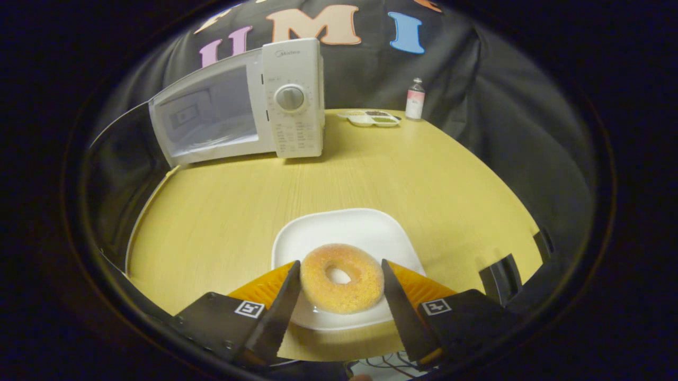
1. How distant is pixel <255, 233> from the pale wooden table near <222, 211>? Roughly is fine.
about 8 cm
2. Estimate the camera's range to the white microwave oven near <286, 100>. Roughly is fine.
about 21 cm
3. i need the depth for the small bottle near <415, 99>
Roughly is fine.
about 46 cm
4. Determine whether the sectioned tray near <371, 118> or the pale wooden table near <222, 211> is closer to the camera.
the pale wooden table
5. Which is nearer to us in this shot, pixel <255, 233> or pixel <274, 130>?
pixel <255, 233>
